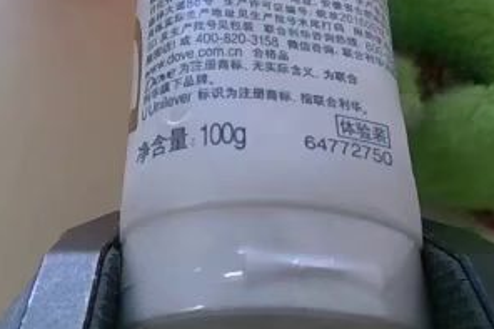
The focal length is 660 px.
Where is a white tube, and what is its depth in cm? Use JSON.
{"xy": [271, 226], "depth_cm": 7.4}
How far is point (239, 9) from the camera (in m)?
0.089
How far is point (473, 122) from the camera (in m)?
0.125
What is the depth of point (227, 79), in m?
0.083
